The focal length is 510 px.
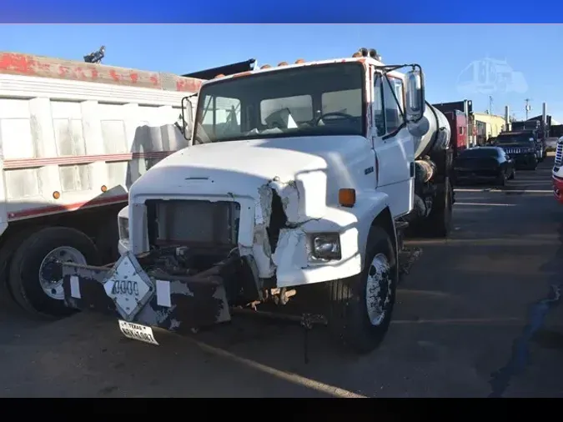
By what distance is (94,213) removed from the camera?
590 cm

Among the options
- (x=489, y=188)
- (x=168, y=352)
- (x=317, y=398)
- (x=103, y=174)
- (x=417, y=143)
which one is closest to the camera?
(x=317, y=398)

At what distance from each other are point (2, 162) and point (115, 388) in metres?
2.37

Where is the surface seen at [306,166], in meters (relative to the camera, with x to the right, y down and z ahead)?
(0.18, -0.33, 3.75)

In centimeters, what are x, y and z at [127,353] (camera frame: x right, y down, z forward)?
(-134, 123, 443)

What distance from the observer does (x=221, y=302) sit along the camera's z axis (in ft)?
10.7

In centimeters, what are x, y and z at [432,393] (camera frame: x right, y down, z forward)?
(106, 127, 357)

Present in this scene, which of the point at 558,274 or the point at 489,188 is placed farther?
the point at 489,188

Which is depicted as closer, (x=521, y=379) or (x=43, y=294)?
(x=521, y=379)

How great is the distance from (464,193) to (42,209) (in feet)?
40.9

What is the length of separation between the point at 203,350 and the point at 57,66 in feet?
10.9

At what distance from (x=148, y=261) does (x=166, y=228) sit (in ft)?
1.03

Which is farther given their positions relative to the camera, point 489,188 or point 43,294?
point 489,188

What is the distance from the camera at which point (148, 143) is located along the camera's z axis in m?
6.46

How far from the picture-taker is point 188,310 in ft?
10.7

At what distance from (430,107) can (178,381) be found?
20.4ft

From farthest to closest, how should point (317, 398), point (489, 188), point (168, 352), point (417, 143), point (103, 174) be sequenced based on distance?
1. point (489, 188)
2. point (417, 143)
3. point (103, 174)
4. point (168, 352)
5. point (317, 398)

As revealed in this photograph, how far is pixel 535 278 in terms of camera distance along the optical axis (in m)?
6.09

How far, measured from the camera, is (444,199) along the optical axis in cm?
812

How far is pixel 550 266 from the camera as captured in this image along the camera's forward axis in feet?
21.5

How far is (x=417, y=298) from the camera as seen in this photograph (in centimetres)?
548

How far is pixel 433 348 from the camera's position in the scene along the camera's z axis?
4.27 metres

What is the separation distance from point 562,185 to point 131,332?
7.55 meters
